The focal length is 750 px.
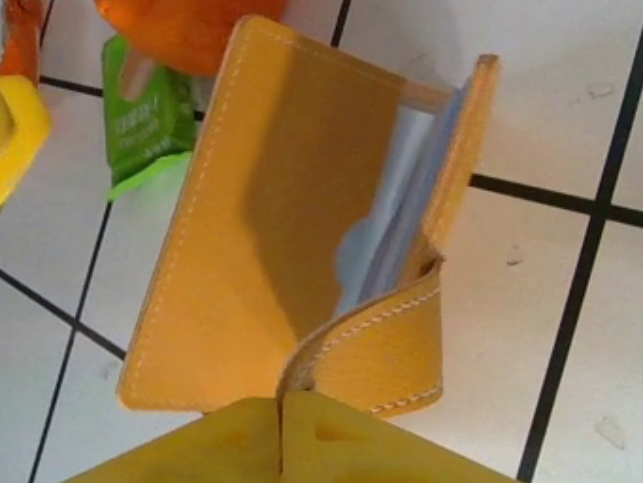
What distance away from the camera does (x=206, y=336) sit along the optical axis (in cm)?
18.7

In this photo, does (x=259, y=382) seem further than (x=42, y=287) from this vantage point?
No

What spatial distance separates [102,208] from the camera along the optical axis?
0.318 meters

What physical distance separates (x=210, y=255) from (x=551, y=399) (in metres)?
0.091

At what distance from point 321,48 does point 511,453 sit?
113mm

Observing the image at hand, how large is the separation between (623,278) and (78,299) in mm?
225

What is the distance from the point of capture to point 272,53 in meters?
0.176

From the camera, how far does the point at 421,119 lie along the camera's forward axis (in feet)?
0.693

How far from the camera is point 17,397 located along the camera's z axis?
1.121 ft

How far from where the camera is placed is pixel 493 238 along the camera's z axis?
207 millimetres

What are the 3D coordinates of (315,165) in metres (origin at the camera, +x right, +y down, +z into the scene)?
(-0.002, -0.020, 0.194)

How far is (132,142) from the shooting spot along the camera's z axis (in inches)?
11.27

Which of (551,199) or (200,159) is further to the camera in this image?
(551,199)

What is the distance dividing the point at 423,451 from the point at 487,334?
0.432ft

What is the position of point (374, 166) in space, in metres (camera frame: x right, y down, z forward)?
(0.014, -0.021, 0.208)

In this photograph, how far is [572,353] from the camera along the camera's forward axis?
191 mm

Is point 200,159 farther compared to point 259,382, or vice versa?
point 259,382
